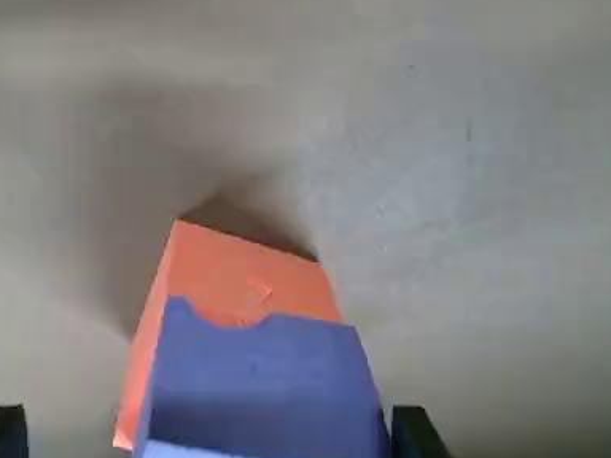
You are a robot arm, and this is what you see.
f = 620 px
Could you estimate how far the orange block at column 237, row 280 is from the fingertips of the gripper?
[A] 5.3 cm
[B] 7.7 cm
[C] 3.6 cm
A

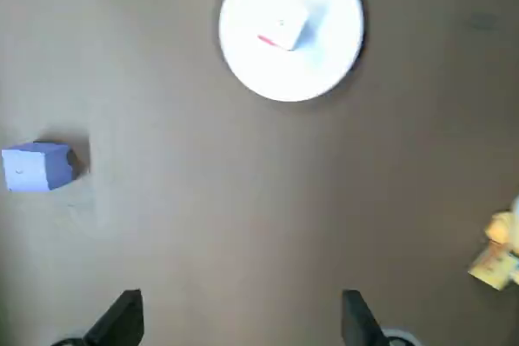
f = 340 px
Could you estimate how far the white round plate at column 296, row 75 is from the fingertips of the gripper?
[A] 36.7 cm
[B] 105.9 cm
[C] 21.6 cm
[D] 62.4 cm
A

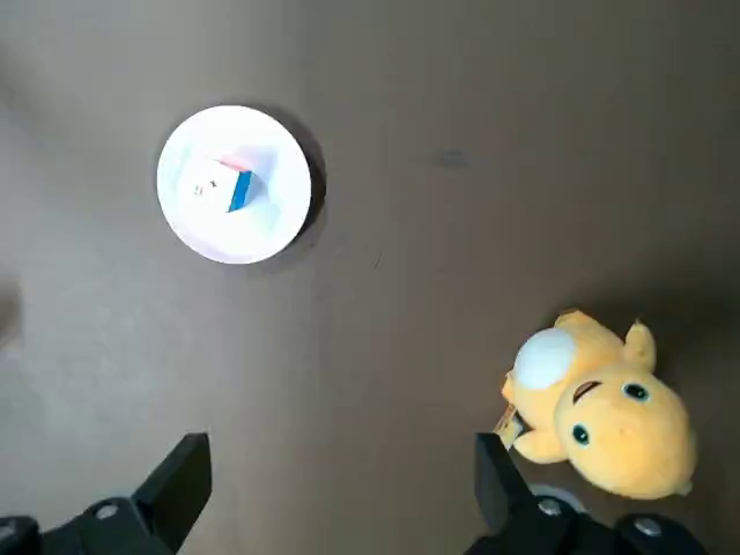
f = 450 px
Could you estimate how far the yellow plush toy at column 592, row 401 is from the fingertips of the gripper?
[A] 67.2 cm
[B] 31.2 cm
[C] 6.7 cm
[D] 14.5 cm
B

